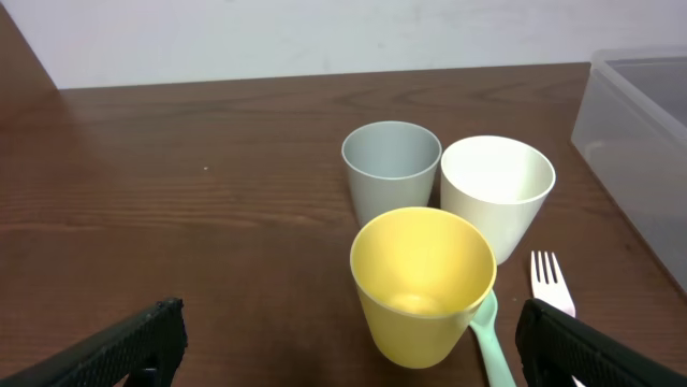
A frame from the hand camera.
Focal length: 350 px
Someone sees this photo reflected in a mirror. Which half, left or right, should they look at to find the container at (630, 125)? left
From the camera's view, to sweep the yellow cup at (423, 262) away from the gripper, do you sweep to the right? yes
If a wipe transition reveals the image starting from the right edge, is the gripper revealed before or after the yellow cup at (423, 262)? after
